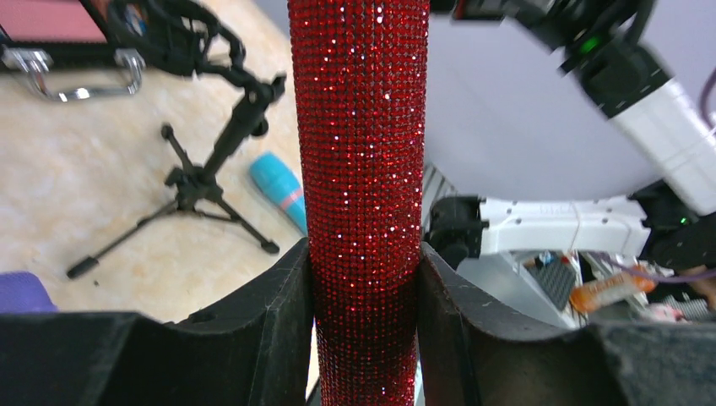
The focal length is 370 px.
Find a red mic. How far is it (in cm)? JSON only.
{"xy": [359, 40], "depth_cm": 9.0}
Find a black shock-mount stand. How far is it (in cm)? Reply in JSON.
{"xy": [172, 42], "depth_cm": 25.6}
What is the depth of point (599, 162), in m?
0.706
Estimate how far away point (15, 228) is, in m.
0.294
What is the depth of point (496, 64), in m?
0.682
